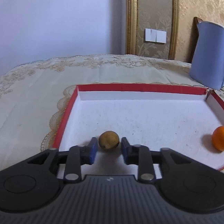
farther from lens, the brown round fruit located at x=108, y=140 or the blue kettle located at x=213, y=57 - the blue kettle
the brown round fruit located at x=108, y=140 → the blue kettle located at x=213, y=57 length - 414 mm
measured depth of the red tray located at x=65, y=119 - 169 mm
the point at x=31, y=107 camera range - 239 mm
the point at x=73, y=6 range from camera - 574 mm
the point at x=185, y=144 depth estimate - 170 mm
